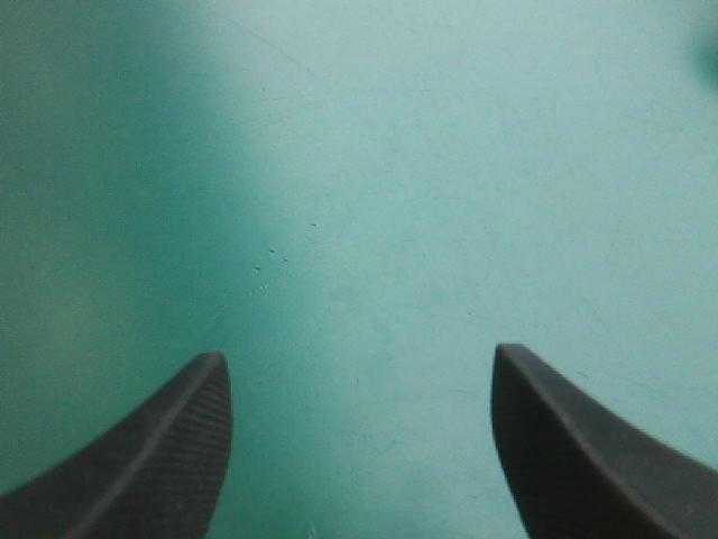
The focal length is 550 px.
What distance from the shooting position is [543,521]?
0.307 ft

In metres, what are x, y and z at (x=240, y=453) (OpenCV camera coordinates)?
(-0.052, 0.097, 0.257)

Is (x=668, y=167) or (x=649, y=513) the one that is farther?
(x=668, y=167)

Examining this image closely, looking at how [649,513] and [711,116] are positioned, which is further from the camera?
[711,116]

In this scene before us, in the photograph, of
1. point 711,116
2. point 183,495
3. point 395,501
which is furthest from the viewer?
point 711,116

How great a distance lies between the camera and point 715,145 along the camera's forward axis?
12.62 inches

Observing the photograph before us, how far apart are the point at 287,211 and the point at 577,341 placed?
0.169m

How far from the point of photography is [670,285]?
0.918ft

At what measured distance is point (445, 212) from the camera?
314mm

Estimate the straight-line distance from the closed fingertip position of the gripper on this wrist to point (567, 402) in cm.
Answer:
4.5

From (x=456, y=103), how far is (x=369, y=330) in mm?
161

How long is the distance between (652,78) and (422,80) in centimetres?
14.2

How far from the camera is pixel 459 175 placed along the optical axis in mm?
325

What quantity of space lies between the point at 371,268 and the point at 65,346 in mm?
165

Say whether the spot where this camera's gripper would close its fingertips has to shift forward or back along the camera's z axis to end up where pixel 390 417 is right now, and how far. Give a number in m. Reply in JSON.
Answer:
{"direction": "forward", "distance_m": 0.140}

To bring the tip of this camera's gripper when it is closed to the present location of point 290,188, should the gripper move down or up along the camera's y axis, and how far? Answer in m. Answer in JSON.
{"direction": "up", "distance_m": 0.064}

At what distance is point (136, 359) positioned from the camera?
0.284m

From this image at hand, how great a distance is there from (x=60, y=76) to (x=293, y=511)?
33.0 cm

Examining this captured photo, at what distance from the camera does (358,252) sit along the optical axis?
1.005ft

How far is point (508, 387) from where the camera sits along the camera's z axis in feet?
0.348

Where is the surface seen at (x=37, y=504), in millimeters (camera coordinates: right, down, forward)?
(-38, 31, 67)

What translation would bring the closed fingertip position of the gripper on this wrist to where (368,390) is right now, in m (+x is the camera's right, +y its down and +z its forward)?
(0.005, 0.040, 0.147)

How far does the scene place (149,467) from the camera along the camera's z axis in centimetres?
7.9

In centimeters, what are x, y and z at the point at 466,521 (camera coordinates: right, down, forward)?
(4.7, 11.7, 23.5)

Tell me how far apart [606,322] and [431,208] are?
0.108m

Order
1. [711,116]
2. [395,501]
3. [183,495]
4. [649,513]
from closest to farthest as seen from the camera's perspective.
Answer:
[649,513] → [183,495] → [395,501] → [711,116]

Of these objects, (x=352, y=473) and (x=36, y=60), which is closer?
(x=352, y=473)
